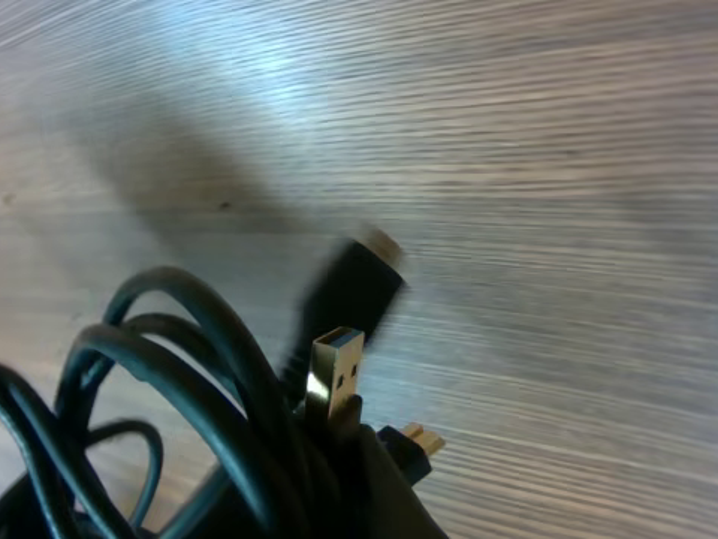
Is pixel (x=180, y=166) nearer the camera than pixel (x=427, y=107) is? Nope
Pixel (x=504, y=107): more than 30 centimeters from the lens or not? Nope
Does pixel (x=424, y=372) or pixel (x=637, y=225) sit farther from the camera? pixel (x=424, y=372)
